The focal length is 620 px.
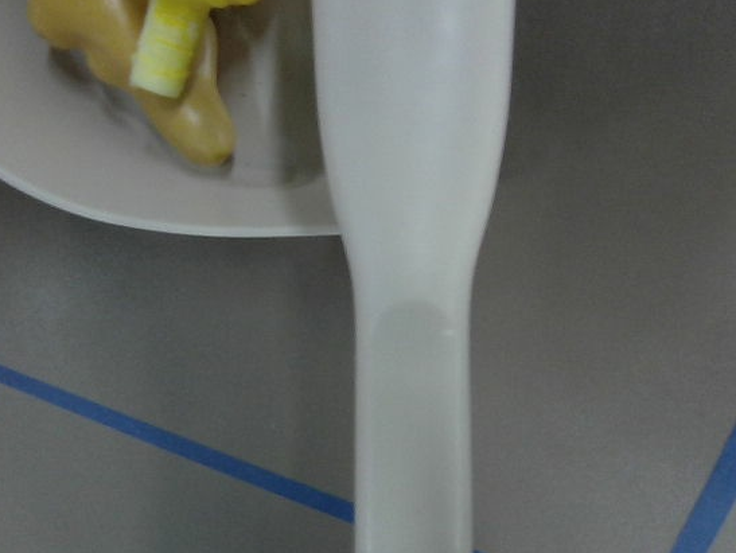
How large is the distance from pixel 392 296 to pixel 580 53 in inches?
4.10

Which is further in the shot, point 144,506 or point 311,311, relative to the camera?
point 144,506

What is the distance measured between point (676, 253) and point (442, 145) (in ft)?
0.345

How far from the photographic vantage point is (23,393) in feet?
0.974

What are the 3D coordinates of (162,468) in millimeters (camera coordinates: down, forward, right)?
(88, 284, -94)

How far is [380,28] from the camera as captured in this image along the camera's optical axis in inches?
4.69

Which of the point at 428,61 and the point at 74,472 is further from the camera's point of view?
the point at 74,472

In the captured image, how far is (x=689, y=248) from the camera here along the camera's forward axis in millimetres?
188

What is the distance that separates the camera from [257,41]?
0.205 m

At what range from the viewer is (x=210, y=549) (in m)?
0.289

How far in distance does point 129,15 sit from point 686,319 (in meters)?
0.193

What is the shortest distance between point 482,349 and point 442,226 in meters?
0.103

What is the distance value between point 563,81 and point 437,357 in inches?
4.08

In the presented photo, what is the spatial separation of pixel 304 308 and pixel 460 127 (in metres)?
0.126

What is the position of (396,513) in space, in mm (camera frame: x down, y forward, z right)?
(48, 127, 6)

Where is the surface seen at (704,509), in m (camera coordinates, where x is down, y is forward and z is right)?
(0.078, 0.211, 0.113)

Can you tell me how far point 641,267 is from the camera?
193 millimetres

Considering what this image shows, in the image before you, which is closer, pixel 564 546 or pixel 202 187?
pixel 202 187

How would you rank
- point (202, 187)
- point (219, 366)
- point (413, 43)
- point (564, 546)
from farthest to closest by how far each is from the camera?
point (219, 366) → point (564, 546) → point (202, 187) → point (413, 43)

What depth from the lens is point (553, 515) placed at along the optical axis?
0.752 feet

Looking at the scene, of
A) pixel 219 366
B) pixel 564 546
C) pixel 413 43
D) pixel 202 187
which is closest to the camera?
pixel 413 43

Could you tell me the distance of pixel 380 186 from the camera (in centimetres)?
12.4

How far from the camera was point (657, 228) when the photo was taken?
0.189 meters
